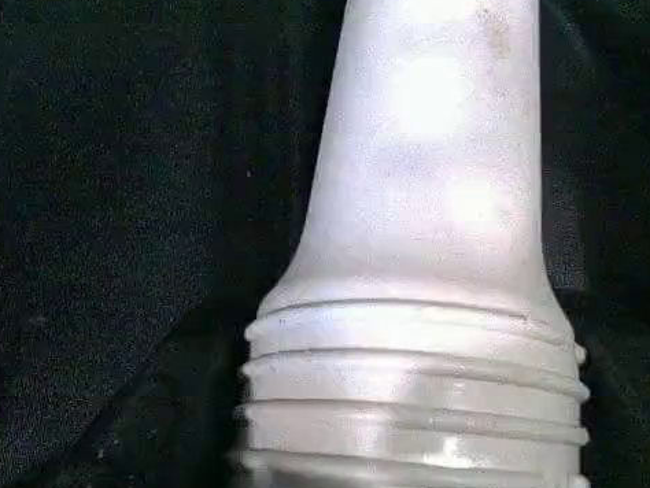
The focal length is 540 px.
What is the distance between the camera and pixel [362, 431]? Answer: Approx. 2.4 inches.
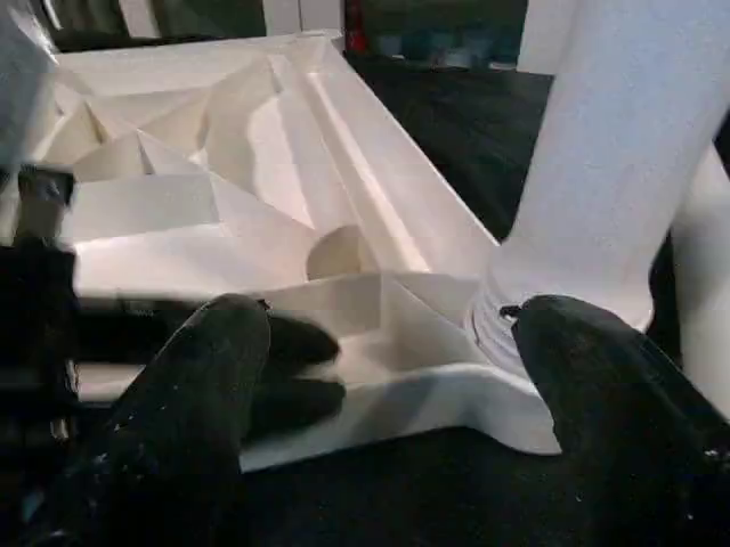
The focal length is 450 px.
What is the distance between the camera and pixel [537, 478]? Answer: Approx. 5.4 inches.
